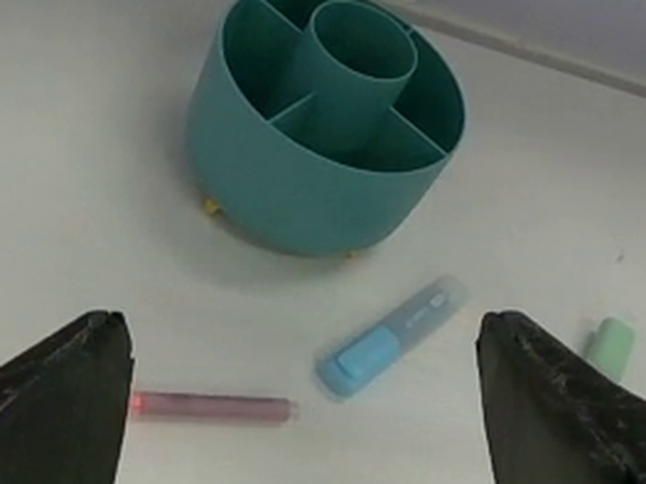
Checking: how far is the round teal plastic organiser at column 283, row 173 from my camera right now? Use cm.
49.4 cm.
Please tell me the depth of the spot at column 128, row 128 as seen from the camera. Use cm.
57.3 cm.
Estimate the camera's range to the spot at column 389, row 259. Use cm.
59.1 cm.
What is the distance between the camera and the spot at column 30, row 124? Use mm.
548 mm.
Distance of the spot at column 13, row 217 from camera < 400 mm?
No.
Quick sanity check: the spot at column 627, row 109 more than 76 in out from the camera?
No.
